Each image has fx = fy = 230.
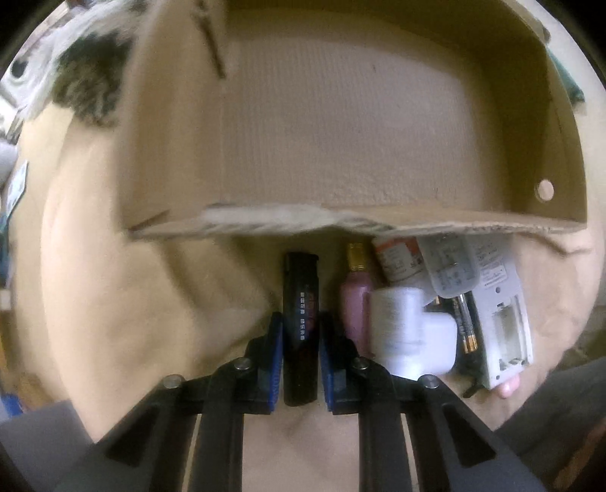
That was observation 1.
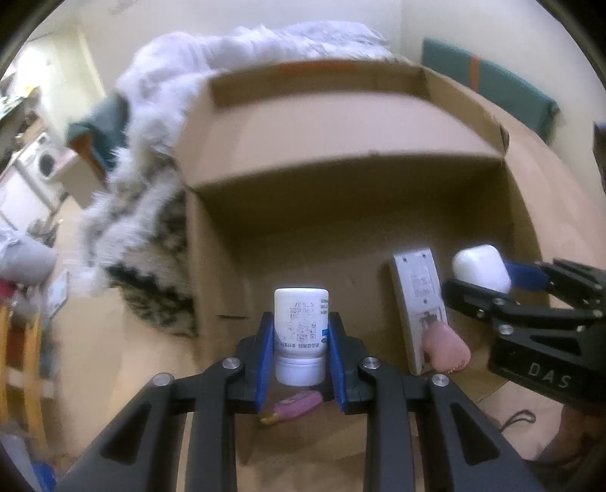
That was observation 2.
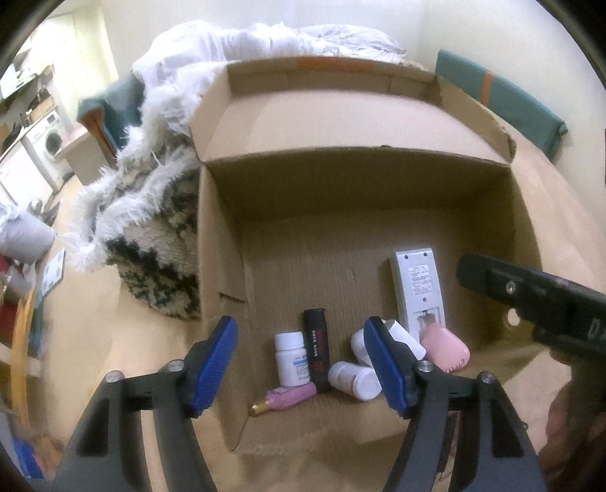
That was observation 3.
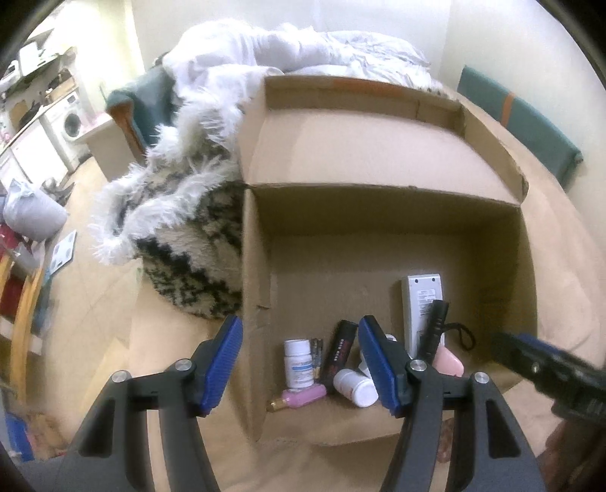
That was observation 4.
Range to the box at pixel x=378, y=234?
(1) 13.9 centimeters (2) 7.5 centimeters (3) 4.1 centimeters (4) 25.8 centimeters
(4)
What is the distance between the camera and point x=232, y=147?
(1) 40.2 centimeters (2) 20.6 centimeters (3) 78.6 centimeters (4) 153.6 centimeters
(2)
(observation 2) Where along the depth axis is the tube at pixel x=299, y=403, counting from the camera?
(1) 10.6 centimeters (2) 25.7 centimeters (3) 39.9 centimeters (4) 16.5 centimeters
(4)
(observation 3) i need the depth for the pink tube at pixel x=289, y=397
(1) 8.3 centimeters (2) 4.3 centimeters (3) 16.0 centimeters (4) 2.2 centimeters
(3)
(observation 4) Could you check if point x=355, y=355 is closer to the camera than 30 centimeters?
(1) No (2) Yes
(2)
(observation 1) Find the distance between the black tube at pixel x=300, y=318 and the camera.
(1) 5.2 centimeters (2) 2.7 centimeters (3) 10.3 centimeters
(3)
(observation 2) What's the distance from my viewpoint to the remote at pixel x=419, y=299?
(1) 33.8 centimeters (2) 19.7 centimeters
(2)
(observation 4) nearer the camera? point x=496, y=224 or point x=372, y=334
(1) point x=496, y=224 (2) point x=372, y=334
(2)
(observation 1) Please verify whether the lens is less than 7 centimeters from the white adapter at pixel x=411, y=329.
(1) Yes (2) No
(2)
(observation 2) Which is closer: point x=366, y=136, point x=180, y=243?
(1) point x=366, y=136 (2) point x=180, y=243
(1)
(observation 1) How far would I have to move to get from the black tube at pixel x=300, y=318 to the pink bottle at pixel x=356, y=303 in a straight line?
2.8 centimeters
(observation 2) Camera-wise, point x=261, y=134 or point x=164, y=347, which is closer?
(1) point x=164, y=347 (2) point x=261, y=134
(2)
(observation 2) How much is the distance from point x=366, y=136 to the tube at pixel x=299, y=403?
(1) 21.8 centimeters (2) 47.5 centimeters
(1)
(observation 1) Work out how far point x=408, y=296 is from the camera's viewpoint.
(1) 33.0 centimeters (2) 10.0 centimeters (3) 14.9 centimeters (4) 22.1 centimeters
(2)
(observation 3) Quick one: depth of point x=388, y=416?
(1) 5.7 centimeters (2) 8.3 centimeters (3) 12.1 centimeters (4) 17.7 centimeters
(3)
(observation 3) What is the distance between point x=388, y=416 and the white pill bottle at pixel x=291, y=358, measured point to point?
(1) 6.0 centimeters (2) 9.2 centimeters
(2)
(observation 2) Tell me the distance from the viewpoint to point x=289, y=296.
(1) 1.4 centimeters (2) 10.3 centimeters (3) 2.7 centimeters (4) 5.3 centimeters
(2)
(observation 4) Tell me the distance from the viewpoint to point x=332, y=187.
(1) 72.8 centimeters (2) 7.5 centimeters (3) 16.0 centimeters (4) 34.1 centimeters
(3)
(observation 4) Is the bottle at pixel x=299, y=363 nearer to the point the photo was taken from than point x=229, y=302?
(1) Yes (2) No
(1)
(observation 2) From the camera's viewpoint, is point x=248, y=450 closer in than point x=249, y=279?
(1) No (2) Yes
(2)
